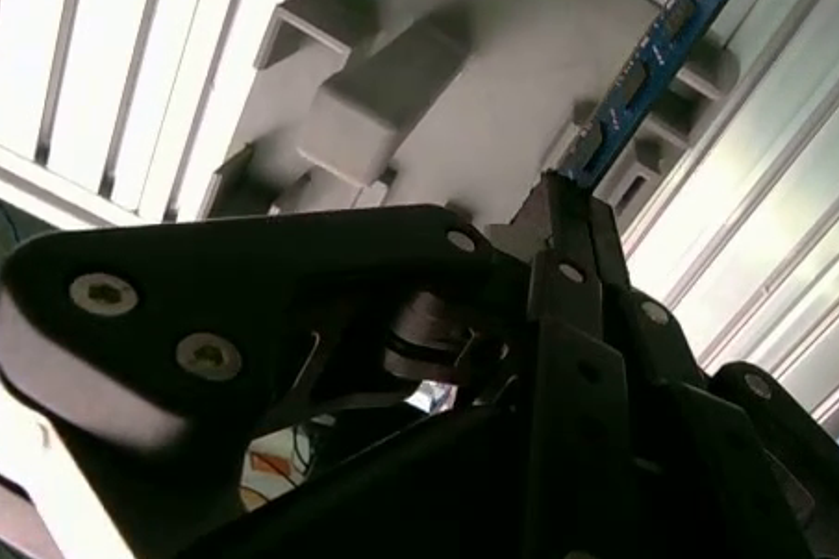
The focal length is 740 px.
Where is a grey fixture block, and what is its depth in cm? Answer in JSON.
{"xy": [373, 102], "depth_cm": 24.0}
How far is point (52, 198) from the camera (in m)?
0.438
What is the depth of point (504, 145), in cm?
37.7
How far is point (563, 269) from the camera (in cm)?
12.5
